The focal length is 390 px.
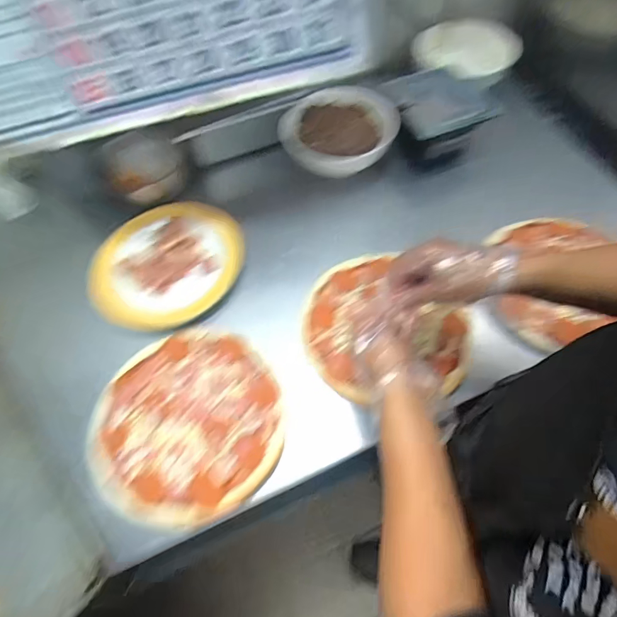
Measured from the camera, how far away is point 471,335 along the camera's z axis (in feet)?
1.912

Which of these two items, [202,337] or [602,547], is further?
[202,337]

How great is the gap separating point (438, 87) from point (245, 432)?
2.495 feet

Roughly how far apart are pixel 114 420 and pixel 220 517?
19.8 centimetres

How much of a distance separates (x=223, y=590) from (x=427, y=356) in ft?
3.682

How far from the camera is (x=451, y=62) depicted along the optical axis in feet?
2.703

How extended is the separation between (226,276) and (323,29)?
0.385 meters

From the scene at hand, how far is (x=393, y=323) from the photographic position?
1.451ft

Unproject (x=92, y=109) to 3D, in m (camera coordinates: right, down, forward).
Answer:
(-0.280, -0.261, 0.525)

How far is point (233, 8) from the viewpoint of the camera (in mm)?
469

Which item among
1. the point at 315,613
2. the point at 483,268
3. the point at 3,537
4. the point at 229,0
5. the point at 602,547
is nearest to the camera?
the point at 602,547

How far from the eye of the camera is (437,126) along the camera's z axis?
0.707 m

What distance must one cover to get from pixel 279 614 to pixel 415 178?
1.304 meters

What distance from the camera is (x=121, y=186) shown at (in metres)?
0.717

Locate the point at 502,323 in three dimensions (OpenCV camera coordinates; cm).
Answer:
(30.1, 2.2, 57.7)

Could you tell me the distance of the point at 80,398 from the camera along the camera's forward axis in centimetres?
61.7

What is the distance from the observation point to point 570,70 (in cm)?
88.8

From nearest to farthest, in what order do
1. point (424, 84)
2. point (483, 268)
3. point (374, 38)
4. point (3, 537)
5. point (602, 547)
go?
point (602, 547) < point (483, 268) < point (3, 537) < point (424, 84) < point (374, 38)

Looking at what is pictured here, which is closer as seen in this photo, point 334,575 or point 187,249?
point 187,249

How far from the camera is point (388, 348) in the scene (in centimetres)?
41.3

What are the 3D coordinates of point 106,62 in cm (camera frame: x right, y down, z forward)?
(-24.4, -30.2, 48.9)

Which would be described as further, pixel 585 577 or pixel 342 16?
pixel 342 16

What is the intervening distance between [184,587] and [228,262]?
1.085 meters
